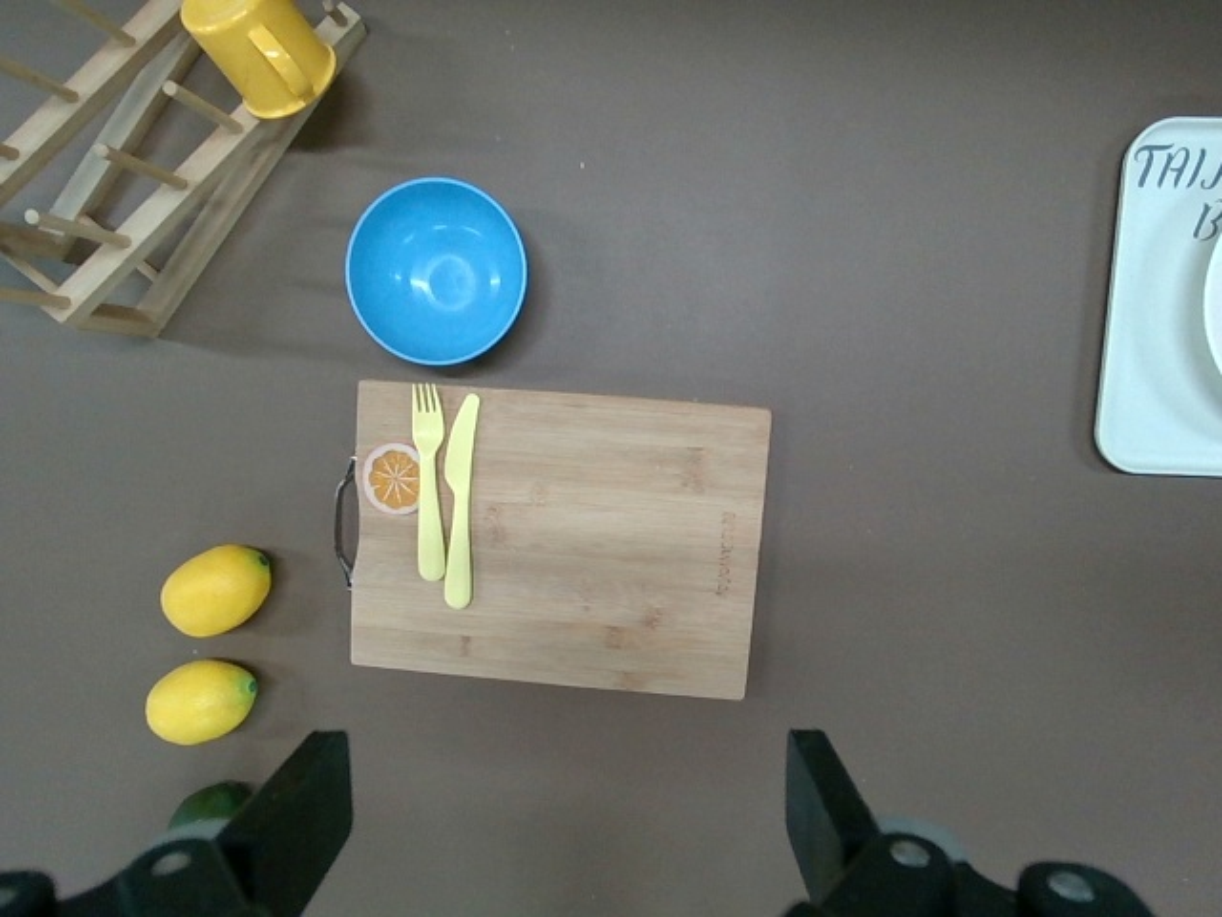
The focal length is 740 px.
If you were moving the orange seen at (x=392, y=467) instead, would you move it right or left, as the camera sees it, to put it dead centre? Right
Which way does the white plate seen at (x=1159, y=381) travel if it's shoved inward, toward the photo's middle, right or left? Left
